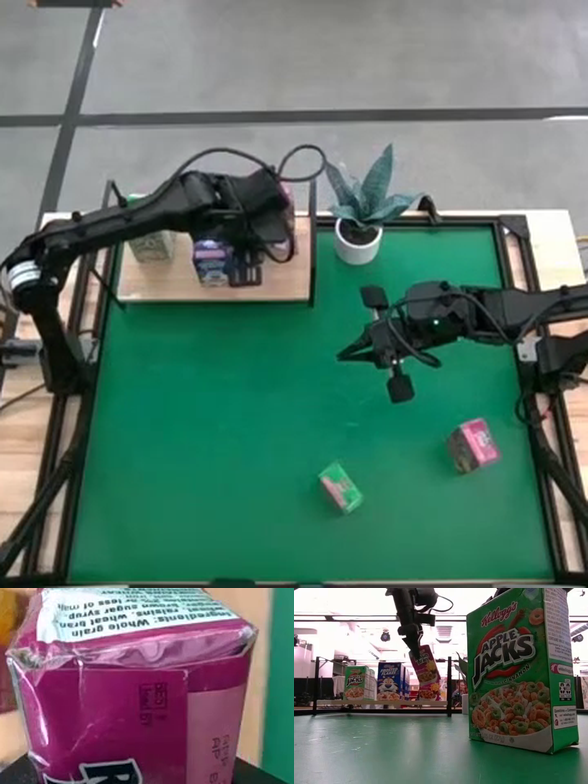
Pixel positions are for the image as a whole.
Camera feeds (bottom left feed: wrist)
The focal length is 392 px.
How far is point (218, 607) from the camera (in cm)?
7.6
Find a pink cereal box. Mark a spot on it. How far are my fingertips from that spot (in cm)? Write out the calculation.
Where the fingertips would meet: at (126, 753), depth ≈ 11.0 cm
Pink cereal box: at (136, 706), depth ≈ 6.8 cm
Ahead = object depth − fingertip depth = 6.8 − 11.0 = -4.2 cm
Right of the fingertips ≈ -0.2 cm
Down from the fingertips ≈ -1.5 cm
Straight-line distance = √(ahead² + right² + down²) = √((-4.2)² + (-0.2)² + (-1.5)²) = 4.5 cm
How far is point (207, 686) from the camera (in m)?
0.068
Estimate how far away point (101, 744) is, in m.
0.070
